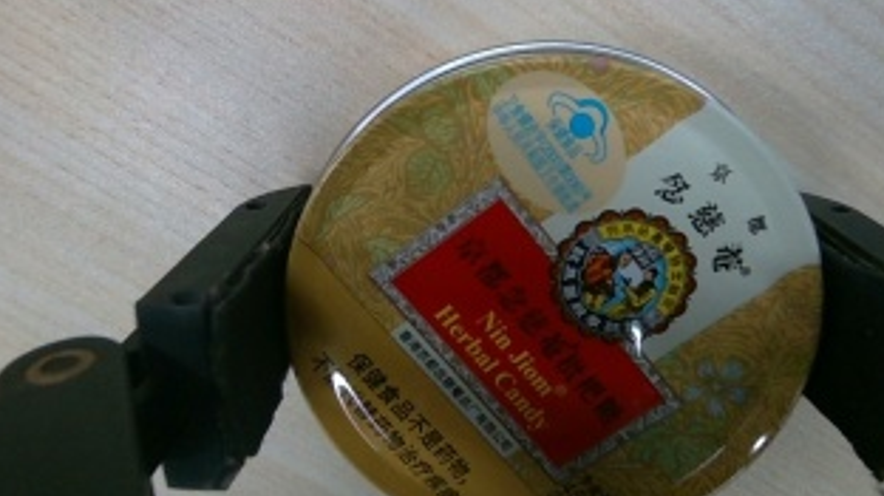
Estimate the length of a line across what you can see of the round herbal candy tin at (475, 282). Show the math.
True span ≈ 6.1 cm
Endpoints: (290, 282), (820, 282)
Span in pixels = 820 - 290 = 530 px
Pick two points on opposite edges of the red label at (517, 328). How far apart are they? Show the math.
True span ≈ 3.1 cm
Endpoints: (445, 239), (608, 439)
Span in pixels = sqrt((608 - 445)^2 + (439 - 239)^2) = 258 px
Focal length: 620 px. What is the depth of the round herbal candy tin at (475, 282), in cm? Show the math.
Distance from the camera = focal length * true span / span in pixels = 620 * 6.1 / 530 = 7.1 cm
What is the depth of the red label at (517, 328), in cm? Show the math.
Distance from the camera = focal length * true span / span in pixels = 620 * 3.1 / 258 = 7.4 cm
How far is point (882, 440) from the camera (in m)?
0.07
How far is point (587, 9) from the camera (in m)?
0.09
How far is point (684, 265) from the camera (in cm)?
6.9
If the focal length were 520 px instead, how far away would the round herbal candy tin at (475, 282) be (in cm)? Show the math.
Distance from the camera = focal length * true span / span in pixels = 520 * 6.1 / 530 = 6.0 cm
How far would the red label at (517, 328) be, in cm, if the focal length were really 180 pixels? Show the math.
Distance from the camera = focal length * true span / span in pixels = 180 * 3.1 / 258 = 2.2 cm
